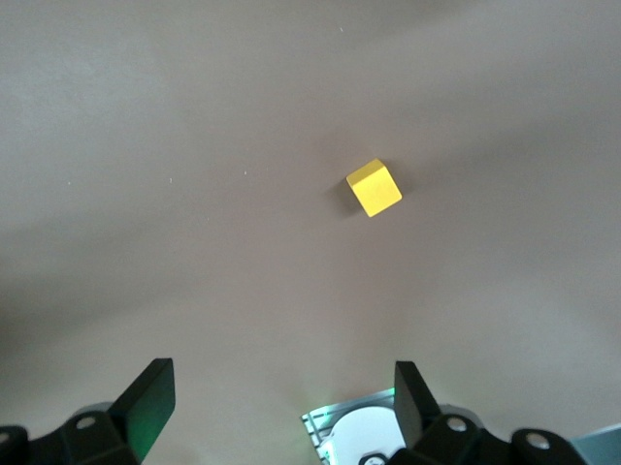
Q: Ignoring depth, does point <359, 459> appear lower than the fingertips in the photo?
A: Yes.
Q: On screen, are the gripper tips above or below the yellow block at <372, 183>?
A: The gripper tips appear below the yellow block at <372, 183> in the photo.
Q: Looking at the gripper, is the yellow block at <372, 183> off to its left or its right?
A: Right, as far as I can tell.
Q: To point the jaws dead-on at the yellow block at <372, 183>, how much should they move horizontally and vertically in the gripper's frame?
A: Move 8.8 centimeters right and 8.7 centimeters up.
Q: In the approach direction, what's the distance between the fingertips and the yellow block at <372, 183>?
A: I'd say 32.1 centimeters.
